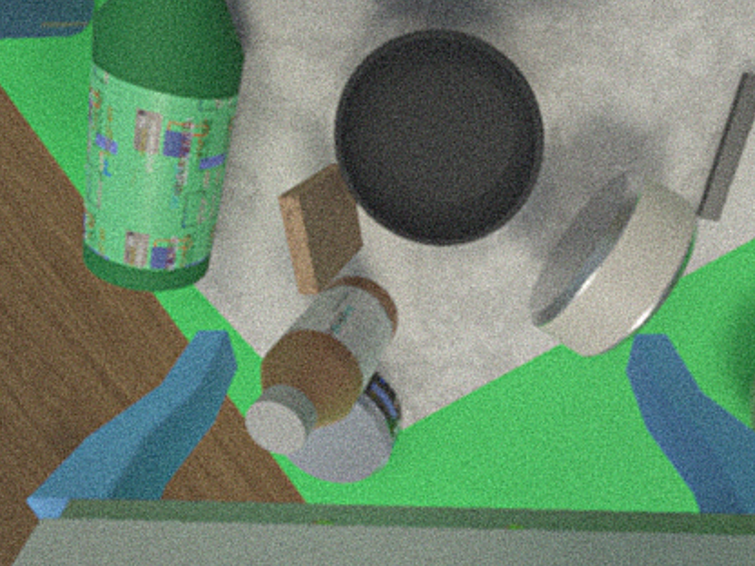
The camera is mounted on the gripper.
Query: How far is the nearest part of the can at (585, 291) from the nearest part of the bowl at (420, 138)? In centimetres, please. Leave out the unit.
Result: 2.8
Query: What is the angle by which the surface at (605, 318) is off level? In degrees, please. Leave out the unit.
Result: 9
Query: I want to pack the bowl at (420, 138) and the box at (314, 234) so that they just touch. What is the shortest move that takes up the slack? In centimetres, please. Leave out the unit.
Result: 0.6
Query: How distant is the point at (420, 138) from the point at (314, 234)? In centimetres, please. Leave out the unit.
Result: 7.6
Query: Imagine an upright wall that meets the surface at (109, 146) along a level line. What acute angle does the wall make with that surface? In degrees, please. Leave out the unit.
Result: 83
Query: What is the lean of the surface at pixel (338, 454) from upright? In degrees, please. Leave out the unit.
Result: 90
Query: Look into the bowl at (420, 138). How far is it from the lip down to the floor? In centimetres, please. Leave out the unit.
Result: 2.3
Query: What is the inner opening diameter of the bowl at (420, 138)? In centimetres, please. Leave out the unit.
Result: 9.7
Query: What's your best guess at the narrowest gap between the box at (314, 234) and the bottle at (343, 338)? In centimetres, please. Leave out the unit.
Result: 2.0
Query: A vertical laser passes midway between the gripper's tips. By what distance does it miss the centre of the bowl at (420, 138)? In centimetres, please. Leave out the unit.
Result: 4.0
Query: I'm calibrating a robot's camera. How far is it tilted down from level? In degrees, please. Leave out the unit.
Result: 59
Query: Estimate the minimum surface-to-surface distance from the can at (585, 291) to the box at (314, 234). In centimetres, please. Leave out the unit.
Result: 10.1
